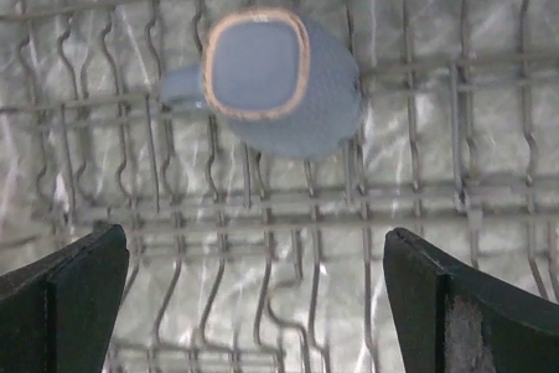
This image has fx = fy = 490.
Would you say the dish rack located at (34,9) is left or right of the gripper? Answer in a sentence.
For alignment with the dish rack located at (34,9), the direction of travel is left.
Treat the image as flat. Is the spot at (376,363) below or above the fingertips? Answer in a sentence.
In the image, the spot at (376,363) is below the fingertips.
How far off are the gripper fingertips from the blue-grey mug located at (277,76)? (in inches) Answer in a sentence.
The separation between the fingertips and the blue-grey mug located at (277,76) measures 2.5 inches.
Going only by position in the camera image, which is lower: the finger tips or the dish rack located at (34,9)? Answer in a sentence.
In the camera image, the finger tips appear lower than the dish rack located at (34,9).
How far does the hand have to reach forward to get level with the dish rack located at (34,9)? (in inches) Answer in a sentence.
To be level with the dish rack located at (34,9), the gripper must still advance 7.8 inches.
